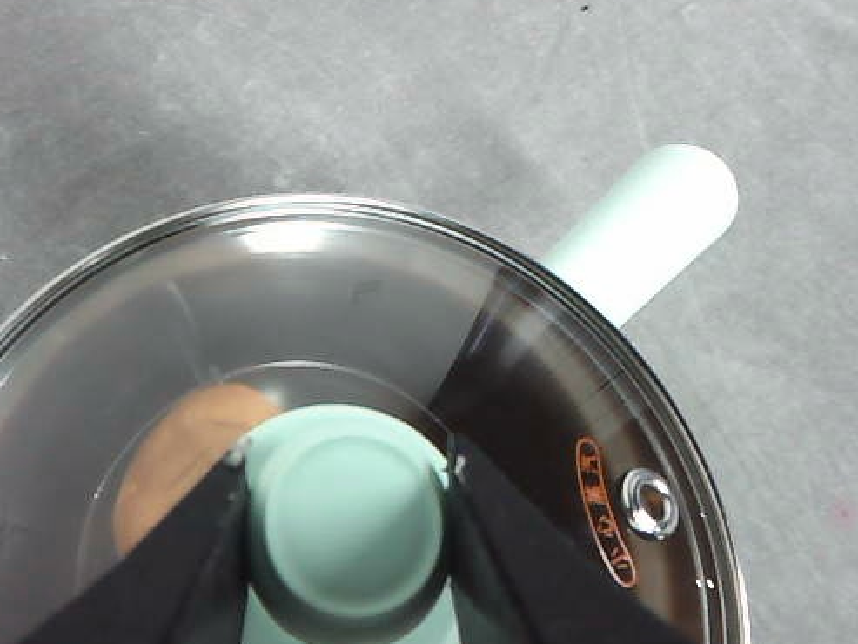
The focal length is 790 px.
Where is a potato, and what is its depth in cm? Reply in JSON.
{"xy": [187, 446], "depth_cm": 17.3}
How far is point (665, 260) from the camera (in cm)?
21.9
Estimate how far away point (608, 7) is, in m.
0.407
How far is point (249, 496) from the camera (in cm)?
11.1
